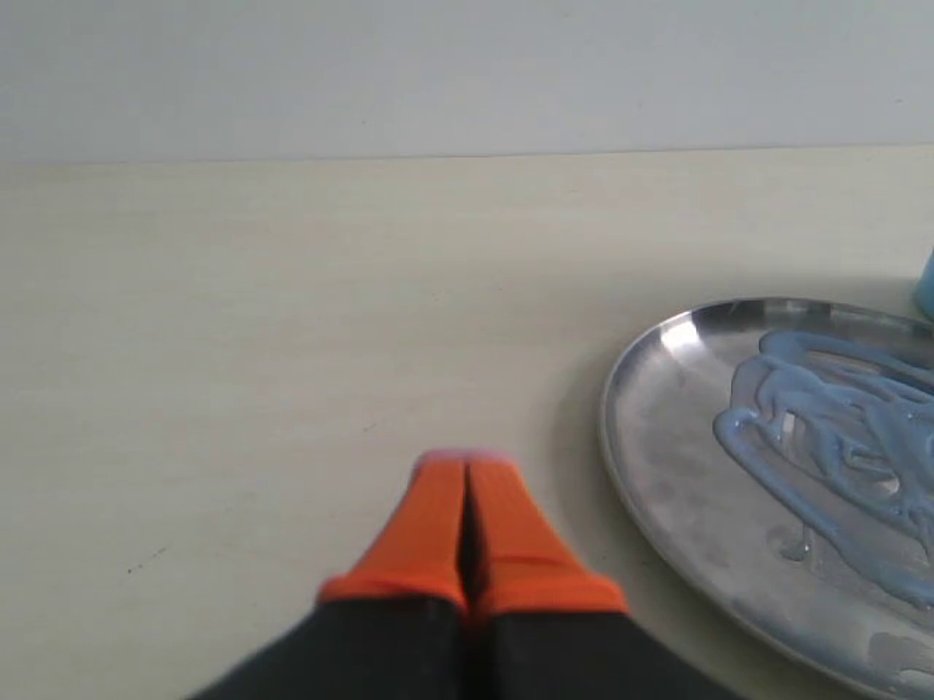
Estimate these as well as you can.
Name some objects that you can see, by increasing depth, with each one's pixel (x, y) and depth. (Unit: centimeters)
1. round metal tray: [775, 454], 35.2 cm
2. blue gel: [839, 432], 36.5 cm
3. blue cup: [924, 292], 46.0 cm

